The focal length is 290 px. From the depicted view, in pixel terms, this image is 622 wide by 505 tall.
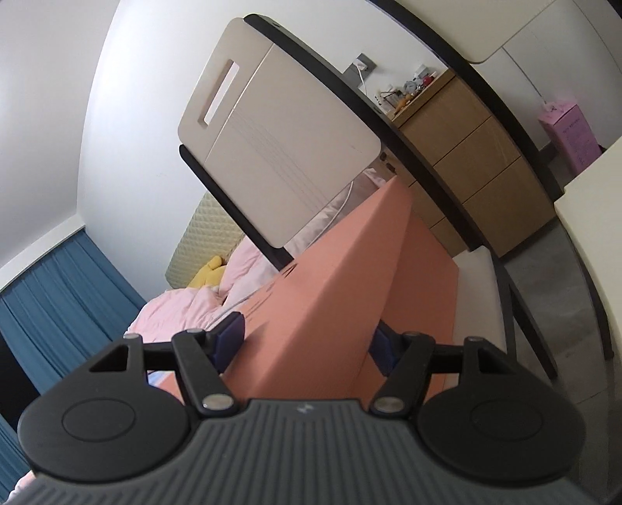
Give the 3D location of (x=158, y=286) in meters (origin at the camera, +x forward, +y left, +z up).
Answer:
(2.528, 1.371, -0.344)

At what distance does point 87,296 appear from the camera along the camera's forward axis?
8.171 feet

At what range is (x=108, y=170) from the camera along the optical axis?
206.4 cm

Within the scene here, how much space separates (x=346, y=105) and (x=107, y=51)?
2.35 meters

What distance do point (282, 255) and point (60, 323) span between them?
2986 millimetres

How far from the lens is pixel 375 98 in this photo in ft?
3.54

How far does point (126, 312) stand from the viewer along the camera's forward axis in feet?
8.87

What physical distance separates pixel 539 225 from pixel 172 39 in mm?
1994

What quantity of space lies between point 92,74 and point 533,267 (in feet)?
9.96

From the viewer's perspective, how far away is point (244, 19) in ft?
1.13

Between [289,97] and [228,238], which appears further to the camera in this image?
[228,238]

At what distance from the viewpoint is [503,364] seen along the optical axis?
66 millimetres

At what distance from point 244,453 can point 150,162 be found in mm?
2150

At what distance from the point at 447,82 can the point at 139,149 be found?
1975mm

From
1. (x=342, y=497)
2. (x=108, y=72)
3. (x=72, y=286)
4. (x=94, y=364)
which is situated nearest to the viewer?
(x=342, y=497)

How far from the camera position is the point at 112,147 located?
6.256 ft

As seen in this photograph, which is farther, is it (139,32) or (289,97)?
(139,32)

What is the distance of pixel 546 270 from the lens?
0.62 meters

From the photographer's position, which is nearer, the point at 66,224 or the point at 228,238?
the point at 228,238

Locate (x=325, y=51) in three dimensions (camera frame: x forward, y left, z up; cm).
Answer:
(104.8, -10.5, 86.4)

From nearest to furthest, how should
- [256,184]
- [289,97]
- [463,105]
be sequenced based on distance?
1. [289,97]
2. [256,184]
3. [463,105]

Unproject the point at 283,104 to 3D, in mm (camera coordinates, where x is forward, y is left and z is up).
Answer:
(398, 28, 220)

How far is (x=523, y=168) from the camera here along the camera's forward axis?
627mm
